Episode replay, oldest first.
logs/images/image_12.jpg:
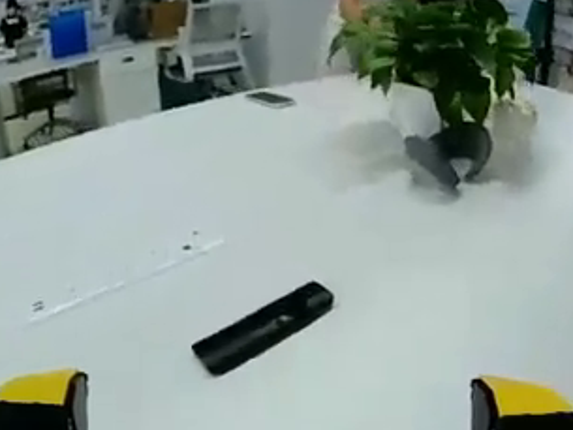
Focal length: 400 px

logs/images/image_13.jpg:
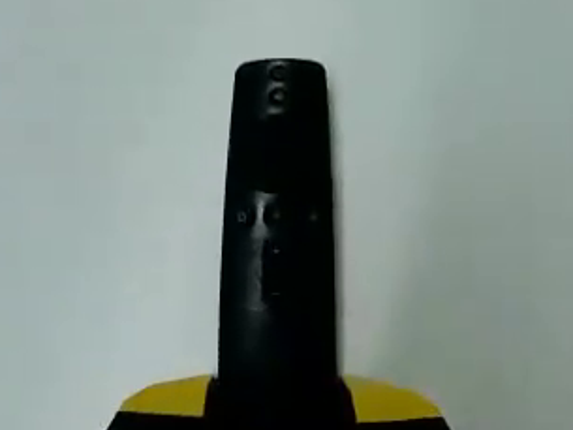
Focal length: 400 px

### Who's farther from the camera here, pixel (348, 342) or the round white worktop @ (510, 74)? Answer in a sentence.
Of pixel (348, 342) and the round white worktop @ (510, 74), the one with the larger depth is the round white worktop @ (510, 74).

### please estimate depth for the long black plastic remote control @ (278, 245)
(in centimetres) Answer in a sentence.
From where the picture was taken, the long black plastic remote control @ (278, 245) is about 12.1 cm away.

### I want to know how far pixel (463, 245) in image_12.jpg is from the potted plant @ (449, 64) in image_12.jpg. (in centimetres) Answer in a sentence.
The estimated distance from the potted plant @ (449, 64) in image_12.jpg to pixel (463, 245) in image_12.jpg is 31.2 cm.

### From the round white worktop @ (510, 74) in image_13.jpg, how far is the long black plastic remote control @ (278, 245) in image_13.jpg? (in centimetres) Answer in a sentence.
A string stretched from the round white worktop @ (510, 74) in image_13.jpg to the long black plastic remote control @ (278, 245) in image_13.jpg would measure 14.5 cm.

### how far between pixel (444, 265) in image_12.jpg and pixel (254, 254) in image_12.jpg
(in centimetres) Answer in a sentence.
The vector from pixel (444, 265) in image_12.jpg to pixel (254, 254) in image_12.jpg has a length of 23.1 cm.

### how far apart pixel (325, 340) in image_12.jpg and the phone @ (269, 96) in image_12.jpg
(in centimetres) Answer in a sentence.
The direct distance between pixel (325, 340) in image_12.jpg and the phone @ (269, 96) in image_12.jpg works out to 83.0 cm.

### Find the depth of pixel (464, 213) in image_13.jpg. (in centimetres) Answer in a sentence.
Seen from the camera, pixel (464, 213) in image_13.jpg lies at a depth of 14.7 cm.

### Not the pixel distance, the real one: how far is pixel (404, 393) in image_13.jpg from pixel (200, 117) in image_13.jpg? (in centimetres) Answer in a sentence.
The 3D distance between pixel (404, 393) in image_13.jpg and pixel (200, 117) in image_13.jpg comes to 13.3 cm.

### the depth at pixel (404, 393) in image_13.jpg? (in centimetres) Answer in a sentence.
From the lens, pixel (404, 393) in image_13.jpg is about 9.4 cm away.

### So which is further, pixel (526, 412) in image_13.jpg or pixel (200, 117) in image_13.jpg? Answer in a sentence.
Depth comparison of pixel (526, 412) in image_13.jpg and pixel (200, 117) in image_13.jpg: the farther is pixel (200, 117) in image_13.jpg.

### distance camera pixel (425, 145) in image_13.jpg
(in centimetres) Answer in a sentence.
Looking through the camera, pixel (425, 145) in image_13.jpg is about 15.7 cm away.

